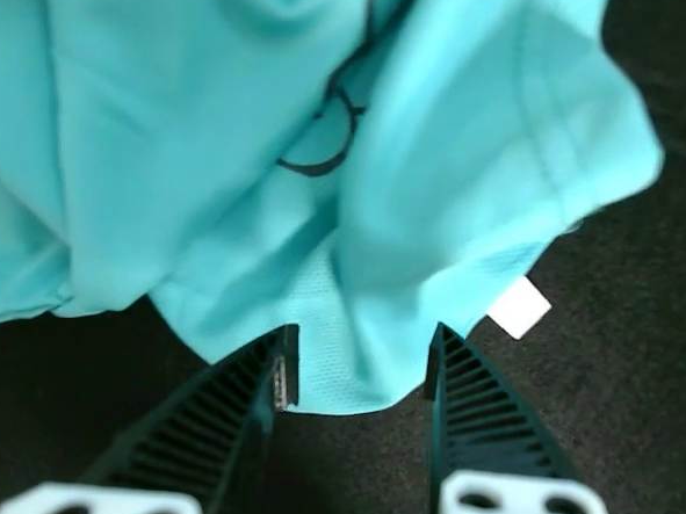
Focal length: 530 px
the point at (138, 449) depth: 8.6 centimeters
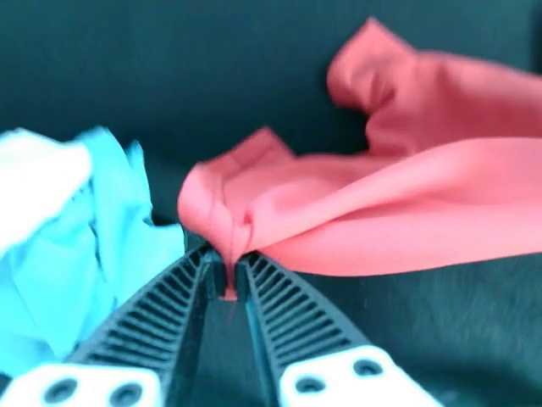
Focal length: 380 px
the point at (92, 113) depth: 36.4 centimeters
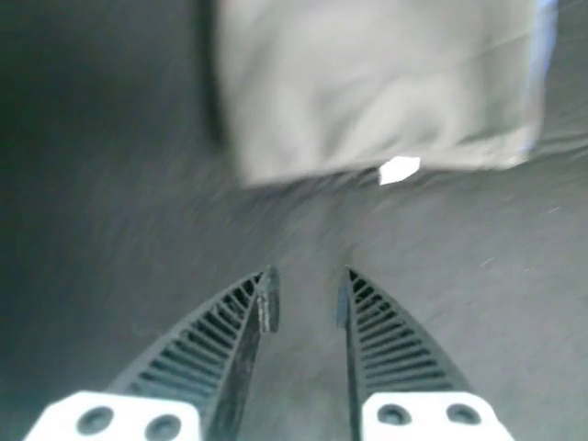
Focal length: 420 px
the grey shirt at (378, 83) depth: 23.4 centimeters
